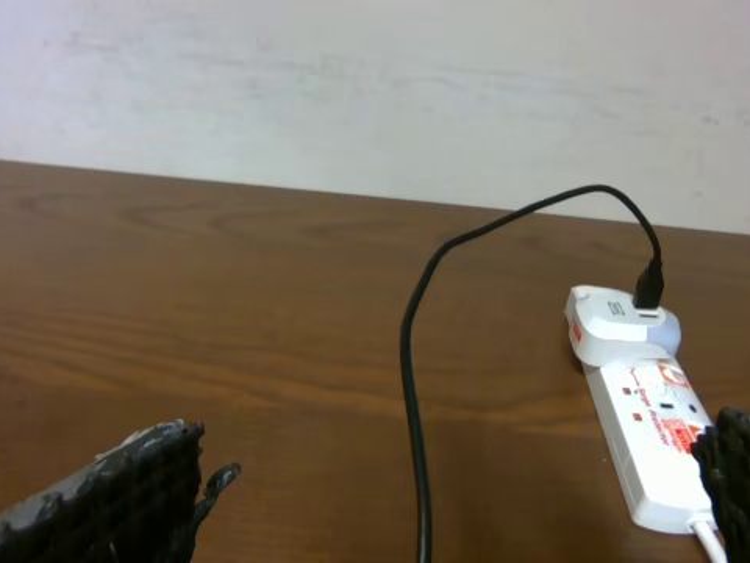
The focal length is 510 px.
<question>How far do I need to slide sideways to line up with the white plug at <625, 338>? Give it in cm. Round it. Return JSON. Use signs: + is right.</question>
<answer>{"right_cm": 12}</answer>
<question>Compute the distance along the gripper's forward axis from the finger tips to the white plug at <625, 338>. Give it in cm. Round it. Return JSON.</question>
<answer>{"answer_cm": 22}</answer>
